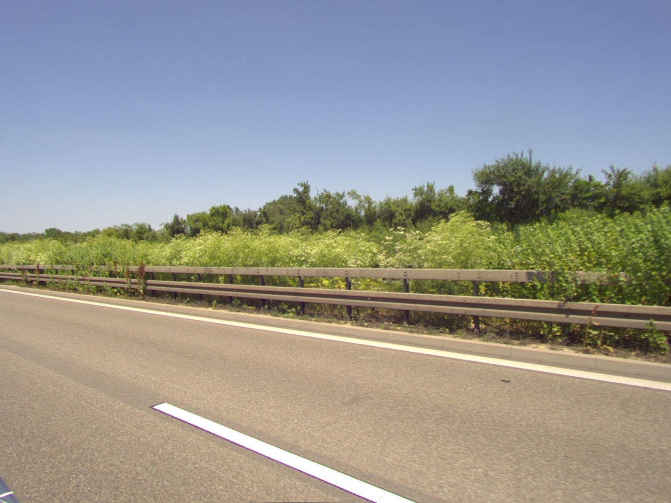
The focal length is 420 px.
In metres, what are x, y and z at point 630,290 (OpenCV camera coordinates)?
(3.91, 0.50, 5.90)

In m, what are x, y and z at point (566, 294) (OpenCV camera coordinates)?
(3.51, 0.64, 6.68)

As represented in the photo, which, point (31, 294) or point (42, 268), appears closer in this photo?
point (31, 294)

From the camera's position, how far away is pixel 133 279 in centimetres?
1457

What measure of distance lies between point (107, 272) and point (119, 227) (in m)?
60.7

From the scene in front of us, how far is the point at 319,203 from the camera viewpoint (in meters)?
43.3

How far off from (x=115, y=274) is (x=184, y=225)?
4183cm

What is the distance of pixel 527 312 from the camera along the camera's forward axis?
649 cm

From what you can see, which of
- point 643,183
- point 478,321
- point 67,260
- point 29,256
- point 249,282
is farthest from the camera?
point 643,183

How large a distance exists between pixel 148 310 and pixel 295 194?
109 feet

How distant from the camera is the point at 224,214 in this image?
51262mm

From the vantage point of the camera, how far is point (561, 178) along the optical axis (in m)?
28.0

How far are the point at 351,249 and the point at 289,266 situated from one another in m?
1.73

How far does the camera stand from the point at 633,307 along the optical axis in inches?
280

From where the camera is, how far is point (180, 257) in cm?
1263

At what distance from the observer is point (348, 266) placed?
10.5 metres

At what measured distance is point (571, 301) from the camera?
21.1ft

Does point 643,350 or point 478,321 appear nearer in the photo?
point 643,350

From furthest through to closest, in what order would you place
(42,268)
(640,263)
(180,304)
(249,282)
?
(42,268) → (180,304) → (249,282) → (640,263)

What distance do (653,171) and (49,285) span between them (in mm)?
34276

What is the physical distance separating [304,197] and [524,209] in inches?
813

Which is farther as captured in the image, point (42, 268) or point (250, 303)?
point (42, 268)

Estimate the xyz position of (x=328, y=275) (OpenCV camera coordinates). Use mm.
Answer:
(-161, 490, 8927)
